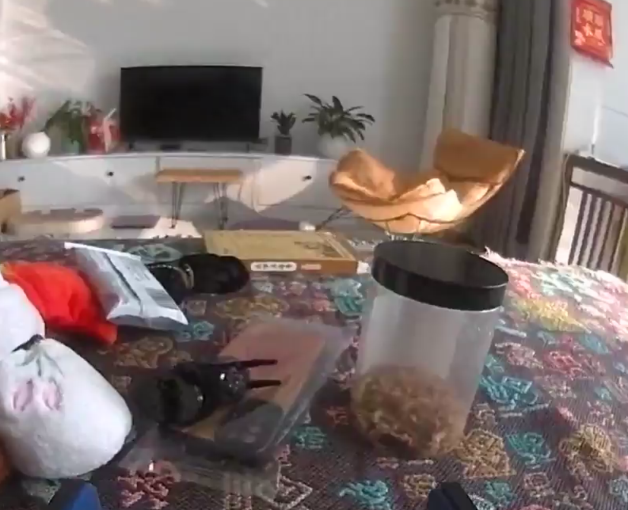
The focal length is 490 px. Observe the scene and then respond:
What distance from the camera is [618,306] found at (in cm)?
65.4

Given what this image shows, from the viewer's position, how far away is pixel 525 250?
2.636 m

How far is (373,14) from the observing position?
2914 millimetres

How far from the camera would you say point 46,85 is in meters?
2.738

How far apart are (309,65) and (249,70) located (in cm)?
37.5

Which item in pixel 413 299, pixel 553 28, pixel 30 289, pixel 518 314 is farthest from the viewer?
pixel 553 28

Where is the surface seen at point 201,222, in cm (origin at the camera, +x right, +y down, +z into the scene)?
(-63.7, -19.8, 276.7)

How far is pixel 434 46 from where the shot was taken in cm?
286.3

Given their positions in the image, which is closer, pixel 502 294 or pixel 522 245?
pixel 502 294

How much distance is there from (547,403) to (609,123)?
8.845 ft

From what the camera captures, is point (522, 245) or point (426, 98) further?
point (426, 98)

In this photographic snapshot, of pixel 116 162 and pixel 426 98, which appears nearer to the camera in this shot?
pixel 116 162

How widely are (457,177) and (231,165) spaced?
129.6 centimetres

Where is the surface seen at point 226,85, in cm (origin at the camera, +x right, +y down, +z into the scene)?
(-50.1, -106.0, 286.3)

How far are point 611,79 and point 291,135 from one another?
1.998 metres

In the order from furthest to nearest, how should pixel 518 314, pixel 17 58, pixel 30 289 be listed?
pixel 17 58 → pixel 518 314 → pixel 30 289

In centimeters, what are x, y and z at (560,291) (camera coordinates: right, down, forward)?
(37.0, 3.9, 67.0)

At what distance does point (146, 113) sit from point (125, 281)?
272.2 centimetres

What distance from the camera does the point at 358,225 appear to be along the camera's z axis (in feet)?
8.523

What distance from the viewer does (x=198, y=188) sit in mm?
2857

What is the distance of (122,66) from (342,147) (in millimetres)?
1472

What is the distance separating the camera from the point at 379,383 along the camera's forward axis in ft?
0.971

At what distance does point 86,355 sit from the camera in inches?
14.44
